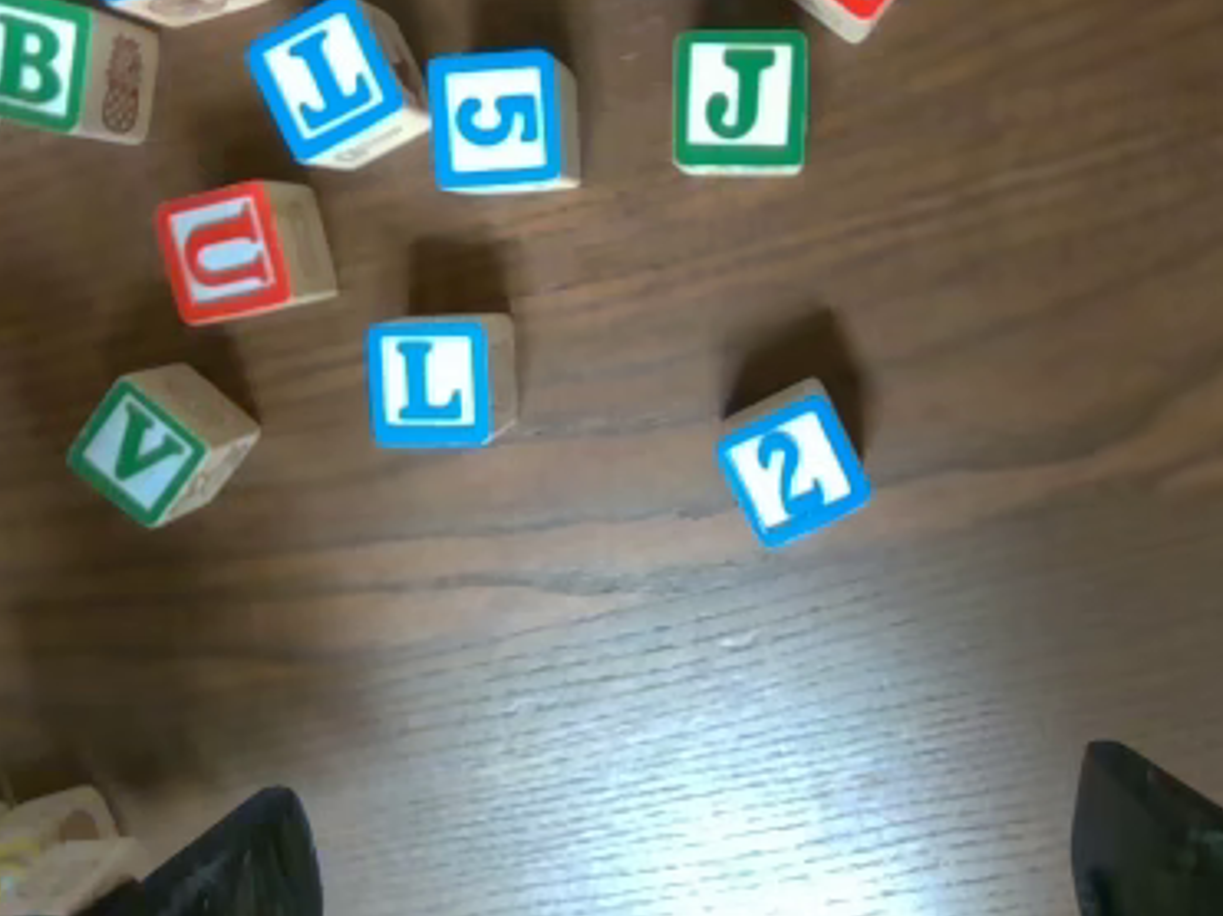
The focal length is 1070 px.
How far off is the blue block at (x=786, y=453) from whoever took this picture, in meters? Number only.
0.257
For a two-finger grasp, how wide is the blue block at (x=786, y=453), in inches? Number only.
1.2
